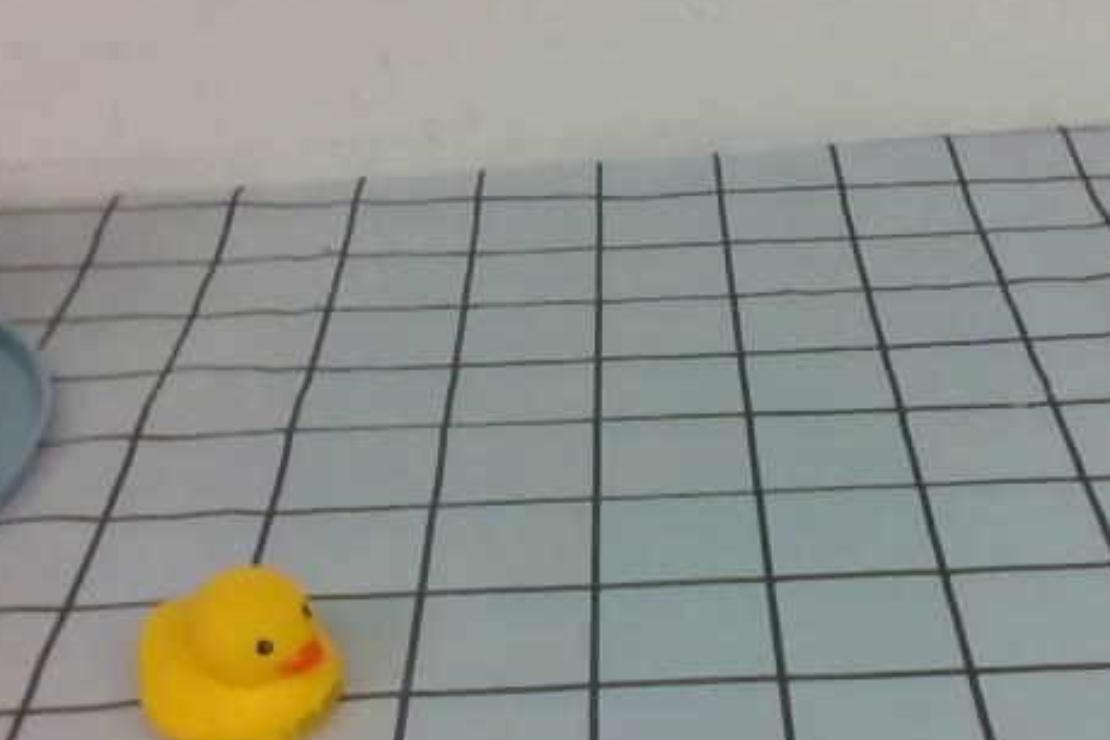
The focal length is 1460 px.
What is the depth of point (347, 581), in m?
0.38
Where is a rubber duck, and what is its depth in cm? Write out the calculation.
Position in the image: (235, 658)
Edge pixels: (149, 717), (317, 626)
Size in pixels = √((317 − 149)² + (717 − 626)²) = 191 px
Physical size ≈ 4.4 cm
Distance = focal length × physical size ÷ size in pixels = 1460 × 4.4 ÷ 191 = 33.6 cm
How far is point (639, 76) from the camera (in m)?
0.53
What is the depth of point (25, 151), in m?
0.52
